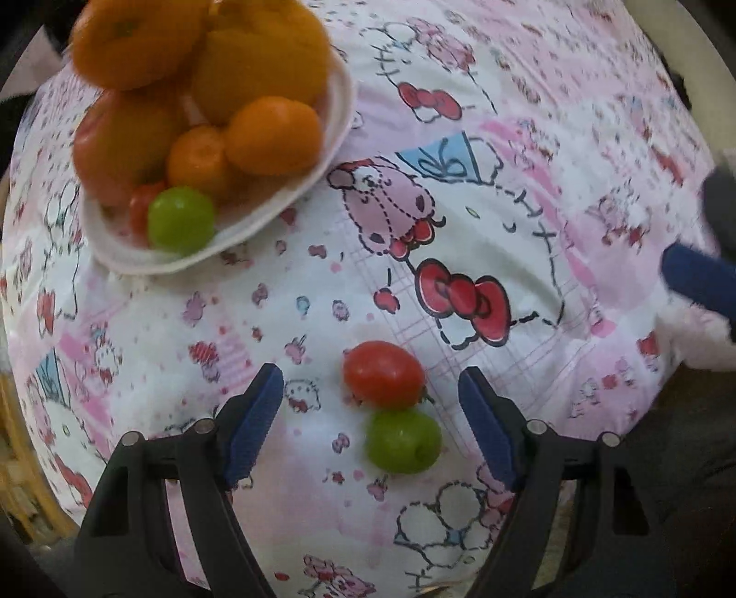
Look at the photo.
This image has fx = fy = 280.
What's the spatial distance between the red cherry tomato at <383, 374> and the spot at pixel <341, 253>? 0.063 m.
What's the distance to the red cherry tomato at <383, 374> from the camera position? 0.114 m.
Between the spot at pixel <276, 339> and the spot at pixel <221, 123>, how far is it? 0.115 m.
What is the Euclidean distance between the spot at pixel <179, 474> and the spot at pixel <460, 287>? 0.141 m.
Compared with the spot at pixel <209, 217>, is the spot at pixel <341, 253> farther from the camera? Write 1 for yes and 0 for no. 1
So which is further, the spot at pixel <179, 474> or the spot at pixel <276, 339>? The spot at pixel <276, 339>.
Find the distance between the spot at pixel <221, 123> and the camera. 0.112 m.
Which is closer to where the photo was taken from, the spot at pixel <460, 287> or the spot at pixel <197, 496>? The spot at pixel <197, 496>.
